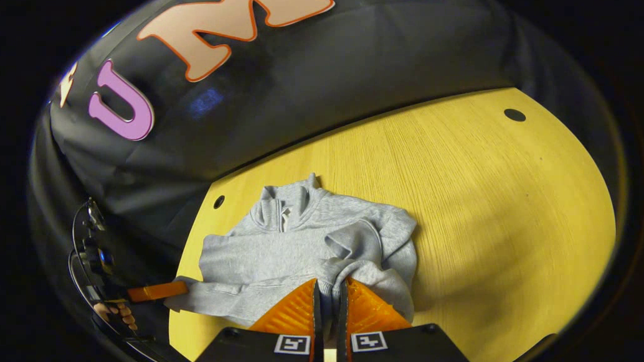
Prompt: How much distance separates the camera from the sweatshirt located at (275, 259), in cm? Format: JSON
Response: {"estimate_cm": 28.8}

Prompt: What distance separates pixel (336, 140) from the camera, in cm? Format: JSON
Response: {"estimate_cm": 50.0}

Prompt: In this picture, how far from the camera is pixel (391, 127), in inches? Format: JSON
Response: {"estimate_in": 17.2}

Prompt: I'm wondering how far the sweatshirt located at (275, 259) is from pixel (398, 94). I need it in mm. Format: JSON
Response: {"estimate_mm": 441}

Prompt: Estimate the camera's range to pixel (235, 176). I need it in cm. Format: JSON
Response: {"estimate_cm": 64.4}

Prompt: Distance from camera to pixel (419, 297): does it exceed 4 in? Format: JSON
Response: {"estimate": true}

